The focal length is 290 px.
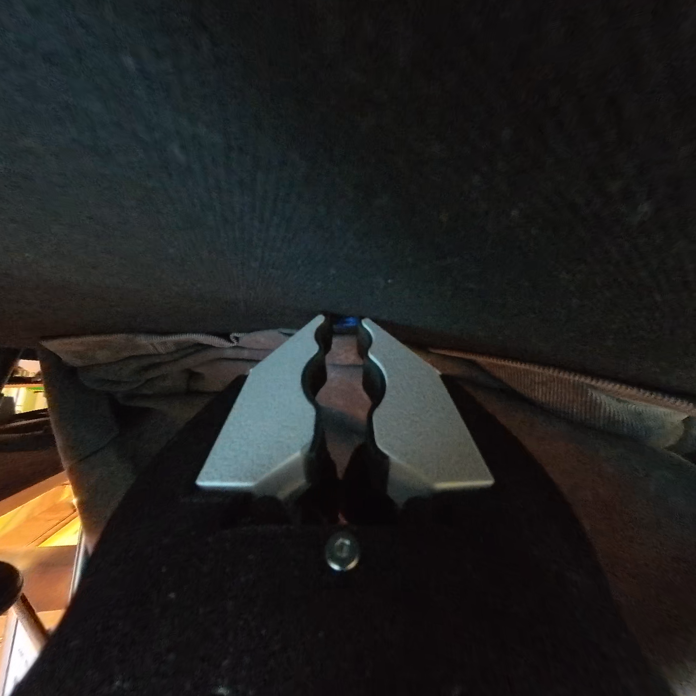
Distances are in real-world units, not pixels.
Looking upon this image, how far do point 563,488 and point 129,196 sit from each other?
8.92 inches

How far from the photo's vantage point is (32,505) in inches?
152.08

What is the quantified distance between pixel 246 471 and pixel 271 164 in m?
0.063

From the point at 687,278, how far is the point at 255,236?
96mm

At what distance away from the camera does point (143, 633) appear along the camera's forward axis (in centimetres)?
4.1

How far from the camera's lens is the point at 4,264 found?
0.107 metres

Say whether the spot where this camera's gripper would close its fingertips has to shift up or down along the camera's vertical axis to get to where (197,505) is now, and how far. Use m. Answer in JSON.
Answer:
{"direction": "down", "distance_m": 0.047}

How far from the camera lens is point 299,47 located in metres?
0.034

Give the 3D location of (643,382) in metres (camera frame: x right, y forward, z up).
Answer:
(0.118, 0.116, -0.014)

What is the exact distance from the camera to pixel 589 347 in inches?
4.02

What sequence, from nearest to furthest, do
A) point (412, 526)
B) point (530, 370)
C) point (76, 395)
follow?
point (412, 526), point (530, 370), point (76, 395)

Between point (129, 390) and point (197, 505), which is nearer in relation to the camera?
point (197, 505)

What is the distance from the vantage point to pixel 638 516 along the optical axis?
0.145m

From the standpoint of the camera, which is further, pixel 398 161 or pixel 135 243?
pixel 135 243

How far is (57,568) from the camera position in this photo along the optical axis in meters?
2.810

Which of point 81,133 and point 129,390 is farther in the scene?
point 129,390

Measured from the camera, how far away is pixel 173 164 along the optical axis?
55mm

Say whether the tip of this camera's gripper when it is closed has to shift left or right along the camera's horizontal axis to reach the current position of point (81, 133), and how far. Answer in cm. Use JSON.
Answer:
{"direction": "left", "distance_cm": 4.5}

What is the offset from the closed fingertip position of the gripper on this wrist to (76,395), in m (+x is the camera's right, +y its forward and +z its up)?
(-0.275, 0.144, -0.063)

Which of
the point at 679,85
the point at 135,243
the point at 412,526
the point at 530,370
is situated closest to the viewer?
the point at 679,85

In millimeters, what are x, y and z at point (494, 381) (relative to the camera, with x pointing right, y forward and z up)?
(92, 183, -21)

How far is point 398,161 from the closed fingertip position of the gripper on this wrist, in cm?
10.6

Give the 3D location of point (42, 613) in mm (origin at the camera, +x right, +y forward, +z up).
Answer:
(-2732, 2616, -2375)

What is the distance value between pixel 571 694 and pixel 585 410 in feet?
0.500

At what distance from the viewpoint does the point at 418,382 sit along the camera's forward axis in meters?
0.092

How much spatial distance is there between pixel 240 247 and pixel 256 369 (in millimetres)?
39

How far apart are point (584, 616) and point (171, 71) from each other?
98mm
